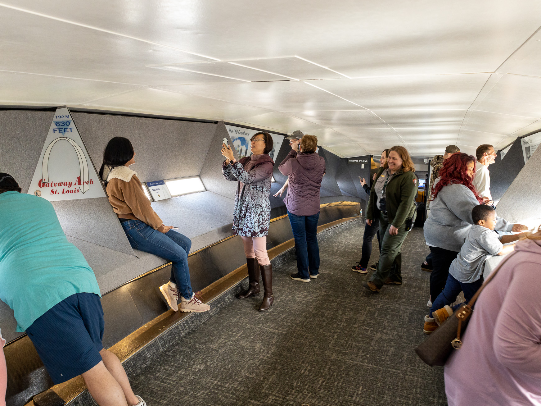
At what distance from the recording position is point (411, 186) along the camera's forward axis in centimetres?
365

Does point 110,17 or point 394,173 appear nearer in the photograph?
point 110,17

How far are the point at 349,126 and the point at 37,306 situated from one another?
16.2 ft

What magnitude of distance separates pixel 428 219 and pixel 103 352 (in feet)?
9.59

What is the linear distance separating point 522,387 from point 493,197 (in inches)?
211

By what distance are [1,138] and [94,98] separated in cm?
79

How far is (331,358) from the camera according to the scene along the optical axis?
2816mm

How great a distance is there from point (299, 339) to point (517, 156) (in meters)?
4.33

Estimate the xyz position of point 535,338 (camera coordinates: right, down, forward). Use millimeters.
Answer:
(880, 449, 1117)

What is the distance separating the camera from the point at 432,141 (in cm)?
704

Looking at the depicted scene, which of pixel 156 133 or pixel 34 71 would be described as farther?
pixel 156 133

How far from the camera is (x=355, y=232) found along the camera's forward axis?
7836 mm

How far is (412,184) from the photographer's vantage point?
3.66 m

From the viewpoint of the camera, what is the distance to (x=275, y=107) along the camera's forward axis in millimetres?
4269

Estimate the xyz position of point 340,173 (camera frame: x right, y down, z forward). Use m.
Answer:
(2.29, -0.95, 11.09)

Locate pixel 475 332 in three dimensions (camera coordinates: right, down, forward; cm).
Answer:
(80, 50, 131)

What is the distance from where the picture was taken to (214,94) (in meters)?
3.33

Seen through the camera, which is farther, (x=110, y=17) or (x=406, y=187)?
(x=406, y=187)

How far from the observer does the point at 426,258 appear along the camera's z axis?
16.3ft

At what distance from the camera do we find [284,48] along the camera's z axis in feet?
6.15

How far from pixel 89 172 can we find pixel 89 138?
63 cm

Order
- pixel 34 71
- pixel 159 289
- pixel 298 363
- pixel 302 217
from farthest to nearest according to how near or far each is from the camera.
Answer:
pixel 302 217 > pixel 159 289 > pixel 298 363 > pixel 34 71

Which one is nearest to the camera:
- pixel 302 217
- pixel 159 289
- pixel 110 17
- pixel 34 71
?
pixel 110 17
